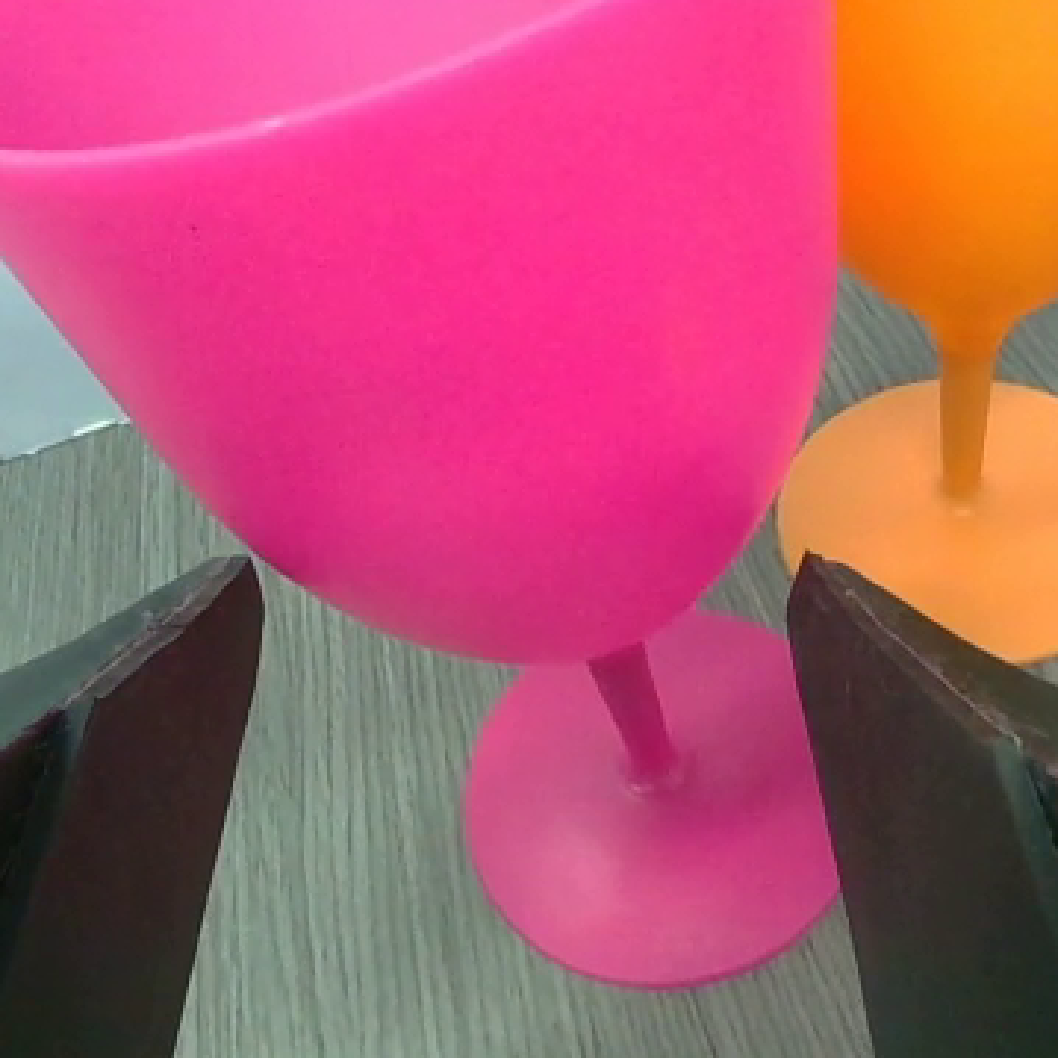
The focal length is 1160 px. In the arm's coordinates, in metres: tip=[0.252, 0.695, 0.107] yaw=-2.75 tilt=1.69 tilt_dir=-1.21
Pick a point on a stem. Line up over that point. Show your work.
Stem: at (655, 750)
Spot straight below the gripper: (619, 872)
Offset right in the picture ≈ 0.010 m
Offset up in the picture ≈ 0.014 m
Picture right, in the arm's axes = (cos(yaw), sin(yaw)) = (cos(-2.75), sin(-2.75)) = (-0.924, -0.382)
Picture up, in the arm's axes = (-sin(yaw), cos(yaw)) = (0.382, -0.924)
Move = offset right × picture right + offset up × picture up = 0.010 × (-0.924, -0.382) + 0.014 × (0.382, -0.924) = (-0.004, -0.017) m
Target = tip + move = (0.252, 0.695) + (-0.004, -0.017) = (0.248, 0.678) m
Distance to move = √((-0.004)² + (-0.017)²) = 0.017 m
Lined up already (within 0.02 m)? 0.017 < 0.02, so yes
